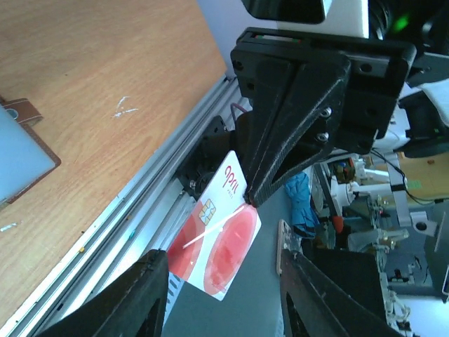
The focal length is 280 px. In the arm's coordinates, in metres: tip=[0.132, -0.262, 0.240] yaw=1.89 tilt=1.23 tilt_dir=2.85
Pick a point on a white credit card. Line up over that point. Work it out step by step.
White credit card: at (206, 254)
Spot straight below the gripper: (169, 266)
Gap right in the picture ≈ 0.023 m
Gap up in the picture ≈ 0.007 m
Picture right, in the arm's axes = (cos(yaw), sin(yaw)) = (cos(1.89), sin(1.89)) = (-0.314, 0.949)
Picture up, in the arm's axes = (-sin(yaw), cos(yaw)) = (-0.949, -0.314)
Move = gap right × picture right + gap up × picture up = 0.023 × (-0.314, 0.949) + 0.007 × (-0.949, -0.314) = (-0.014, 0.020) m
New position = tip + move = (0.132, -0.262) + (-0.014, 0.020) = (0.118, -0.242) m
Length of the move = √((-0.014)² + 0.020²) = 0.024 m
Already lined up (within 0.02 m)? 0.024 ≥ 0.02, so no
